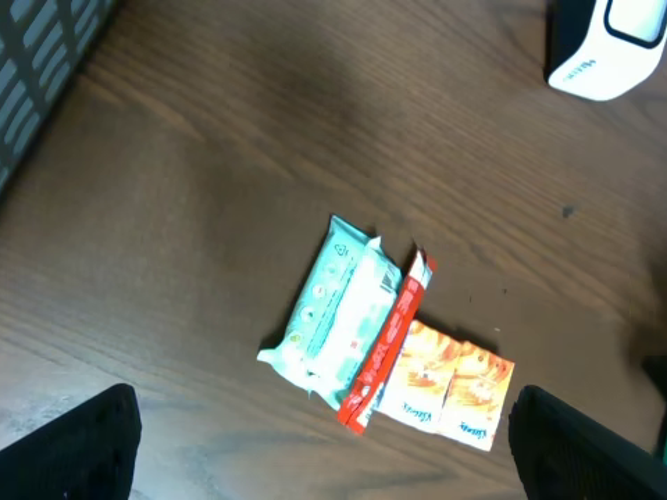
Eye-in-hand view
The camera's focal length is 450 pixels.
fingertips to the green packet at (350, 290)	9.6 inches.
